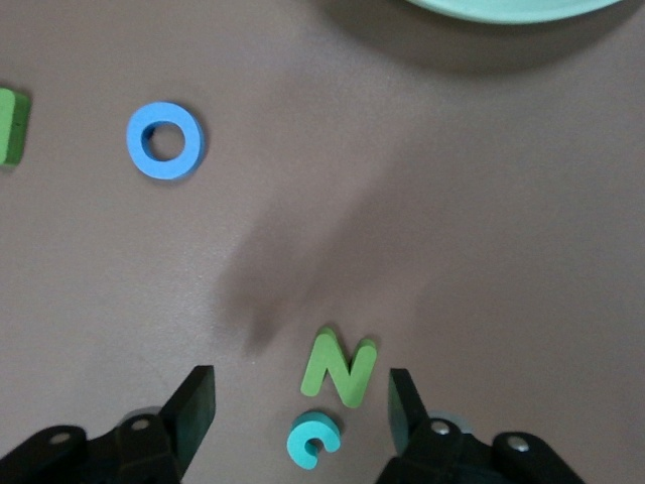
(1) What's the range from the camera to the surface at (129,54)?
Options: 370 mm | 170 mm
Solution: 170 mm
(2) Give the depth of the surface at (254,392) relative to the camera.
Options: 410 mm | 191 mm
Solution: 191 mm
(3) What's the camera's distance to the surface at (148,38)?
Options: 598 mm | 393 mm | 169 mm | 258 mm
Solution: 169 mm
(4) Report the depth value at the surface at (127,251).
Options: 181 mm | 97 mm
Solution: 181 mm
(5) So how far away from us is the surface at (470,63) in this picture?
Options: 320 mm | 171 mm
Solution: 171 mm
